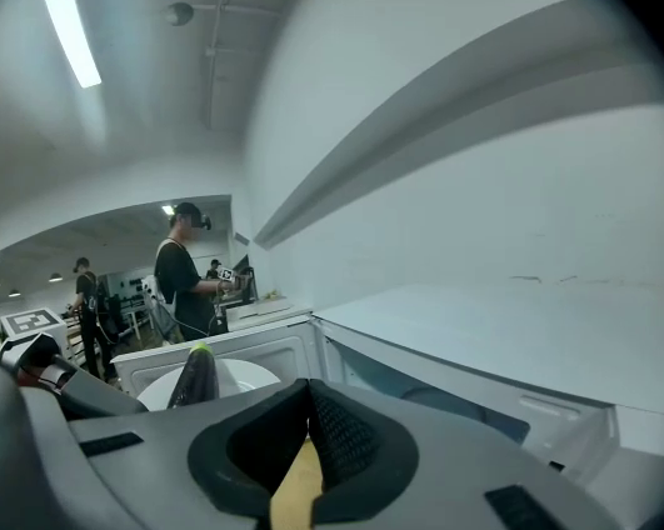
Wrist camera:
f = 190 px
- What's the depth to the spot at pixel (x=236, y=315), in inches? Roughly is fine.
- Roughly 52 in
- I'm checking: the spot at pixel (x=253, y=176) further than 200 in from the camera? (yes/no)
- No
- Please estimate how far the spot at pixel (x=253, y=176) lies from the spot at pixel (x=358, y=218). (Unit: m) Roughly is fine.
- Roughly 1.58 m
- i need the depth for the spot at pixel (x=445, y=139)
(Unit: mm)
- Roughly 503 mm
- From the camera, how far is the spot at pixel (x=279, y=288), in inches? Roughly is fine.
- Roughly 82 in
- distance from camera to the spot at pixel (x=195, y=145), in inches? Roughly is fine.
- Roughly 78 in
